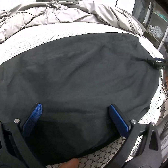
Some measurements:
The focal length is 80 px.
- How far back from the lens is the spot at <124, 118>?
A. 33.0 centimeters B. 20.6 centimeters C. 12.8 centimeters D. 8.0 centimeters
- D
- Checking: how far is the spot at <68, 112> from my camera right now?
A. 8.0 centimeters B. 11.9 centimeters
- B
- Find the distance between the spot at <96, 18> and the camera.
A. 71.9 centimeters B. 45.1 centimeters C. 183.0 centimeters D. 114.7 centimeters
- B
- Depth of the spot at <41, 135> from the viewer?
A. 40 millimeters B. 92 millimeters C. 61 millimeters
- B
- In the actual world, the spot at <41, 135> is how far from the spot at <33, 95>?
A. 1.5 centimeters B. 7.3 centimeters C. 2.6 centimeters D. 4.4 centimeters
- B
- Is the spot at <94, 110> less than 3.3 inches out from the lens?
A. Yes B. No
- B
